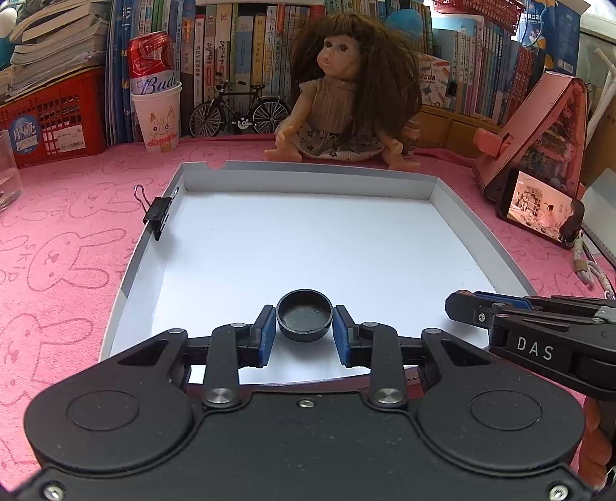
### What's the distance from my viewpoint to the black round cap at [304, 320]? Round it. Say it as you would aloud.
seventeen centimetres

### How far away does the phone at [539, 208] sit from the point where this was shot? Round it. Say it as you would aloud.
thirty-two centimetres

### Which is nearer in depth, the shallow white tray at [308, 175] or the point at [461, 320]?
the point at [461, 320]

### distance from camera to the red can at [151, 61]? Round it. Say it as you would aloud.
twenty-eight centimetres

